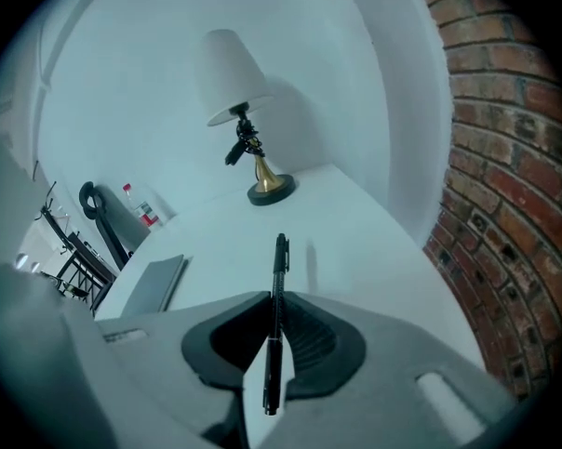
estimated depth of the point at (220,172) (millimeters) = 437
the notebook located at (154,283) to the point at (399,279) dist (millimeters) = 395
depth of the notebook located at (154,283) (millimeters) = 213
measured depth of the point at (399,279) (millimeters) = 119
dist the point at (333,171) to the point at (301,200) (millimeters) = 151
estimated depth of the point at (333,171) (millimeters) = 360
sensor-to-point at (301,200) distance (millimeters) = 297
